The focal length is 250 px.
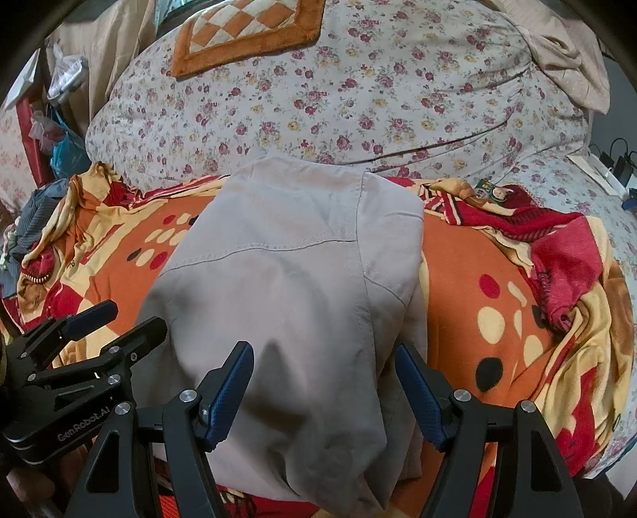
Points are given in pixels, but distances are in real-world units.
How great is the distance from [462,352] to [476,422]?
14.0cm

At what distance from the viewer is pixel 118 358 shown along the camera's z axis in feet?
0.304

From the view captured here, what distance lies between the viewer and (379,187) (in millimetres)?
191

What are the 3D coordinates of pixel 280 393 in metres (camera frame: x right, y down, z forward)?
(-0.021, 0.058, 0.119)

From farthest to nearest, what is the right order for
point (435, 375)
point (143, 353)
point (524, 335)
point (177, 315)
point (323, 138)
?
point (323, 138), point (524, 335), point (177, 315), point (143, 353), point (435, 375)

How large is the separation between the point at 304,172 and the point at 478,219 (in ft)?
0.849

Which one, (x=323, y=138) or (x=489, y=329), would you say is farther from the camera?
(x=323, y=138)

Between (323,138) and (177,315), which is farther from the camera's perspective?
(323,138)

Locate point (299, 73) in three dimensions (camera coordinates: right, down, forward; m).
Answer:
(-0.044, -0.437, 0.374)

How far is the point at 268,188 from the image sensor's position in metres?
0.221

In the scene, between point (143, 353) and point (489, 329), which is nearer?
point (143, 353)

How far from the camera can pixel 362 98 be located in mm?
376

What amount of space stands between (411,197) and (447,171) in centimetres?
30.1

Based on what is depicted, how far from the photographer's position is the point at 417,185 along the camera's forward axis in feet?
1.293

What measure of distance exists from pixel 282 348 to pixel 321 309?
0.098 ft

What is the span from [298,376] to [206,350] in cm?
6.1

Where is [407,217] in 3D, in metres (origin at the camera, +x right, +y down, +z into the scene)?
(0.064, -0.048, 0.170)

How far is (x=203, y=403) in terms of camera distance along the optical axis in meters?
0.068

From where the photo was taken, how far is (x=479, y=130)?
335 millimetres

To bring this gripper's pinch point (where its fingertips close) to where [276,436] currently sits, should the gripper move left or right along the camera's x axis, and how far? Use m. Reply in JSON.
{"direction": "left", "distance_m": 0.025}

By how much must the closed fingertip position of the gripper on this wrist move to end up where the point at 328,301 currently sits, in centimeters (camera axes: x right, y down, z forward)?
(0.3, -2.6, 0.2)

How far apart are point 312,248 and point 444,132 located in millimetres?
408

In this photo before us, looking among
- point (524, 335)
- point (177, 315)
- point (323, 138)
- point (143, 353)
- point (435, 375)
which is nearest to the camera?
point (435, 375)

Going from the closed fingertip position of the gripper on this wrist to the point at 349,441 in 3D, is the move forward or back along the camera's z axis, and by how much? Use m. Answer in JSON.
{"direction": "back", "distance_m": 0.041}

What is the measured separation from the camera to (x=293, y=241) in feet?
0.540

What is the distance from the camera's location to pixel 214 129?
0.439 meters

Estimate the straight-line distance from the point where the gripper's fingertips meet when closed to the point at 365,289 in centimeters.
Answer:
4.1
